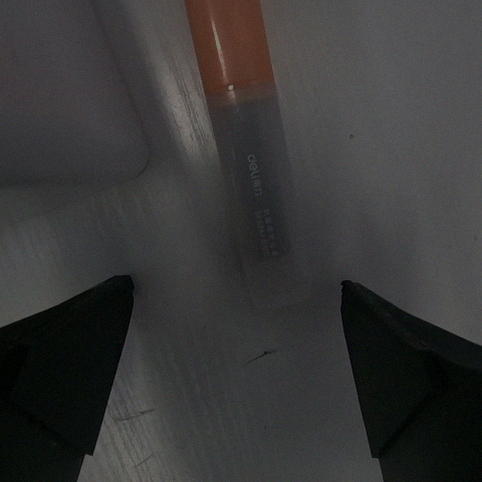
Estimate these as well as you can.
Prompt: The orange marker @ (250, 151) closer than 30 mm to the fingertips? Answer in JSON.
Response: {"value": false}

